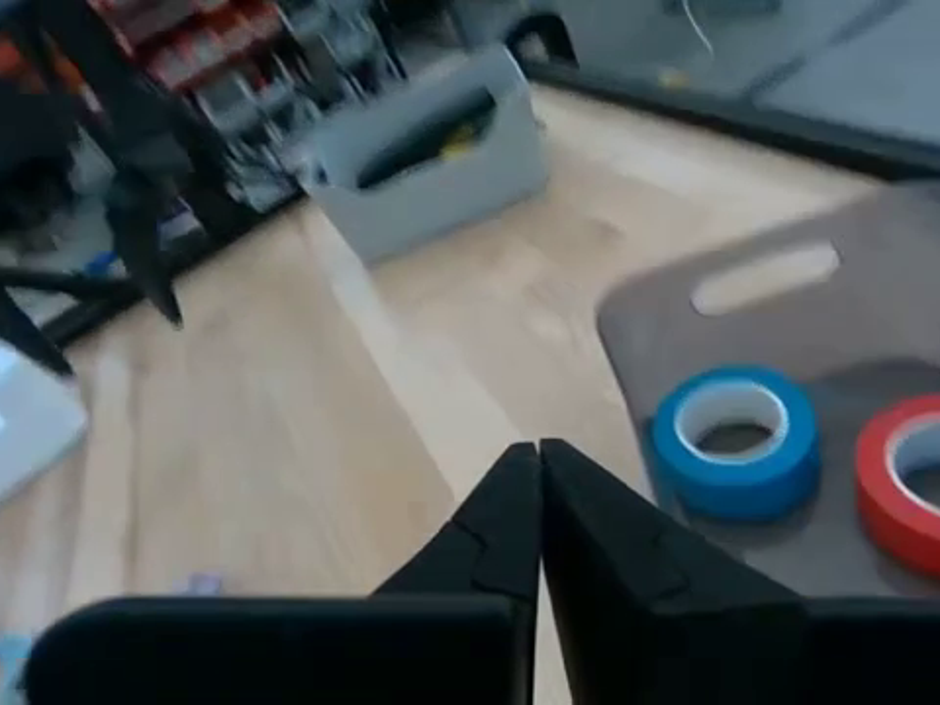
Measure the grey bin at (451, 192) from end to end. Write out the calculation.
True size ≈ 17.9 cm
Endpoints: (320, 204), (532, 112)
Size in the image = √((532 - 320)² + (204 - 112)²) = 231 px
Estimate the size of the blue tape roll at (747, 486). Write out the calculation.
True size ≈ 6.0 cm
Endpoints: (653, 443), (817, 443)
Size in the image = 817 - 653 = 164 px
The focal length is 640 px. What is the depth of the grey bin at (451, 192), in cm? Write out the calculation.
Distance from the camera = focal length · true size / size in the image = 640 · 17.9 / 231 = 49.6 cm
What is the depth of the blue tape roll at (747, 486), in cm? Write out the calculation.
Distance from the camera = focal length · true size / size in the image = 640 · 6.0 / 164 = 23.4 cm
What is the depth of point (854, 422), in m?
0.259
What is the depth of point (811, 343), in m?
0.263
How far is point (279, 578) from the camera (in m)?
0.331
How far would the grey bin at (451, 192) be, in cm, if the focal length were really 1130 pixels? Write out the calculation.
Distance from the camera = focal length · true size / size in the image = 1130 · 17.9 / 231 = 87.6 cm
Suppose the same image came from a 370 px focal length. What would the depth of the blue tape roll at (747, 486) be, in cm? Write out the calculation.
Distance from the camera = focal length · true size / size in the image = 370 · 6.0 / 164 = 13.5 cm
